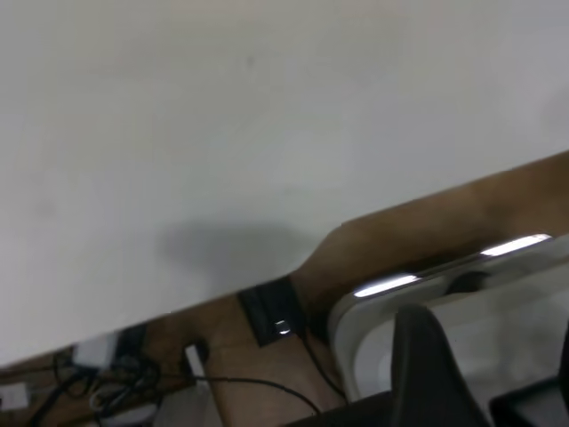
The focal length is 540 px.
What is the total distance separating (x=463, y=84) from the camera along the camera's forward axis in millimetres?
411

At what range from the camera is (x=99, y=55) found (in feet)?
1.279

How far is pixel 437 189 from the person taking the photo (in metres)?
0.409

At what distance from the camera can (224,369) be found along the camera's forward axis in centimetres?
127.2

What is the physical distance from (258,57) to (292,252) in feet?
0.475

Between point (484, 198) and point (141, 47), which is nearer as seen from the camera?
point (141, 47)

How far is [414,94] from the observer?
1.338 ft

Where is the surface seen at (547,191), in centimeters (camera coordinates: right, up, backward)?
(63.5, 7.0, -136.1)

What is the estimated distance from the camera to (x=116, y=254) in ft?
1.274

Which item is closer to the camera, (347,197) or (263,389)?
(347,197)

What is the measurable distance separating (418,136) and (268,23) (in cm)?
13.8

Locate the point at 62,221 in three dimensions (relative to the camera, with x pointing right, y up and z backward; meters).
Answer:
(-0.160, -0.001, -0.386)

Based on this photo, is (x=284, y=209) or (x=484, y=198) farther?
(x=484, y=198)

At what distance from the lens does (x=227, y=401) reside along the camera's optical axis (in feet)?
4.182

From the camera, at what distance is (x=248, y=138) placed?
1.302ft

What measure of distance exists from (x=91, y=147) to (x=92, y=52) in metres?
0.067

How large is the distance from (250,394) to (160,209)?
981 millimetres

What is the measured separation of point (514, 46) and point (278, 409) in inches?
41.98

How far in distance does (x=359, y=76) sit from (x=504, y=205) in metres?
1.064

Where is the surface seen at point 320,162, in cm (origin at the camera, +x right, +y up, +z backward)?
(2.2, 4.3, -40.1)

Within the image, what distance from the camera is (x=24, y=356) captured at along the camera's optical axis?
38.4 centimetres
